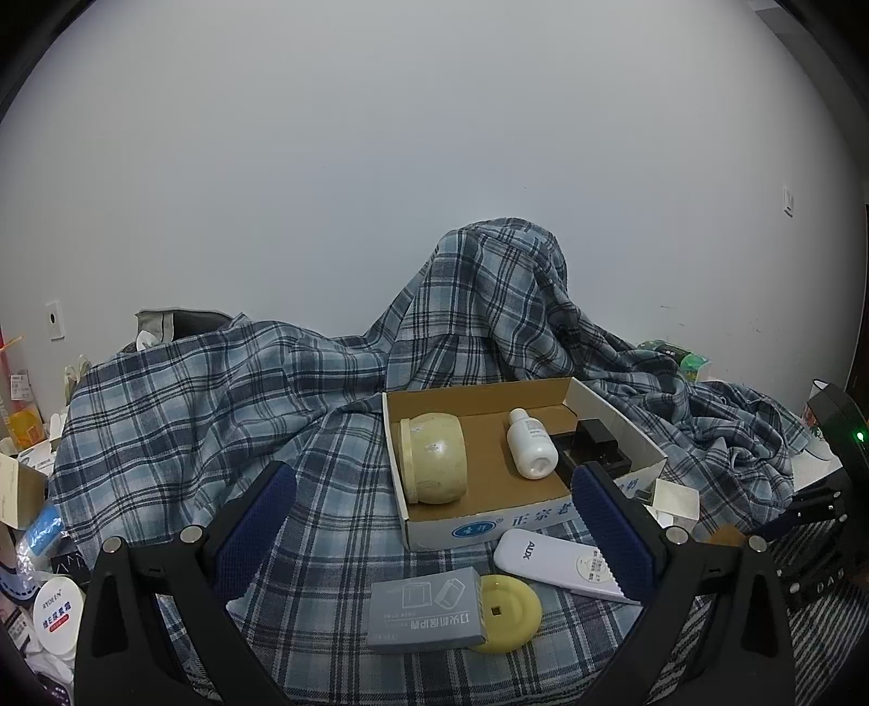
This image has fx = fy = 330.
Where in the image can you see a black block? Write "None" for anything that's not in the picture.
(592, 446)

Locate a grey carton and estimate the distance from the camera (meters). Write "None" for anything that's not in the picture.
(424, 611), 0.147 m

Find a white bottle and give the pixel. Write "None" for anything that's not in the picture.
(531, 451)

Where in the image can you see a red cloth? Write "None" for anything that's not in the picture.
None

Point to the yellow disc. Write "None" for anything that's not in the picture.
(511, 611)

